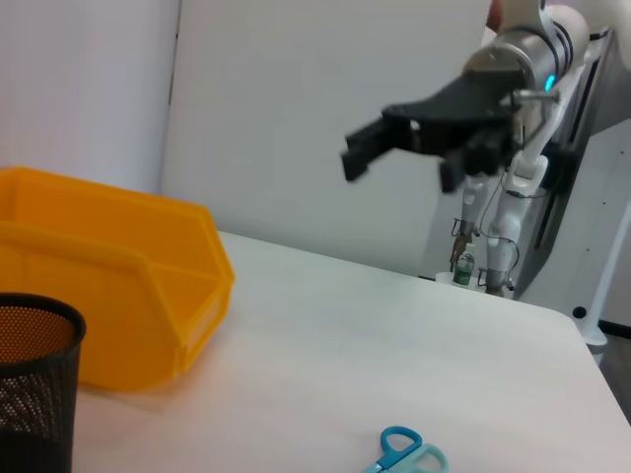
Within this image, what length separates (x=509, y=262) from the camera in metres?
1.809

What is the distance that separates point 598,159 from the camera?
6.048 ft

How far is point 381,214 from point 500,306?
0.644ft

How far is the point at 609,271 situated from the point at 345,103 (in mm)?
1497

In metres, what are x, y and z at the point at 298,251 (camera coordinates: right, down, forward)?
(-0.015, 0.018, 0.826)

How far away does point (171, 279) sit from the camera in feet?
1.769

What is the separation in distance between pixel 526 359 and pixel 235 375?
31.8 cm

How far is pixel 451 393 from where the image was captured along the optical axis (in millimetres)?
540

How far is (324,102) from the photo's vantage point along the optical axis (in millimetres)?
794

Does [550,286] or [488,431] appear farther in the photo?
[550,286]

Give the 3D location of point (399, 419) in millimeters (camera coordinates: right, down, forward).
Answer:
(73, 146, 487)

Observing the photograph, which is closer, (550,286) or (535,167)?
(535,167)

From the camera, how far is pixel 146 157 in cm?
80.6

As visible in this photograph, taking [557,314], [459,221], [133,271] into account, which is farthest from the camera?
[459,221]

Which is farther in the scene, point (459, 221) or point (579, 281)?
point (459, 221)

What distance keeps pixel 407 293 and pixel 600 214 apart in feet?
4.539

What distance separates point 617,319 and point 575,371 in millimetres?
2382

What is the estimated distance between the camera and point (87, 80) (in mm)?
625

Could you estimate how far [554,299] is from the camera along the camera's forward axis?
6.598 feet

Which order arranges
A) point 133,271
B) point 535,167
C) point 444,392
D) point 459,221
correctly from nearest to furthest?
1. point 133,271
2. point 444,392
3. point 535,167
4. point 459,221

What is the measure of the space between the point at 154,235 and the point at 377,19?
1.354ft

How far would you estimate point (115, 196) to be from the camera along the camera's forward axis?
0.527 meters

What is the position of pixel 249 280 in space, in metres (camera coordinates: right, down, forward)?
(-0.069, 0.048, 0.702)
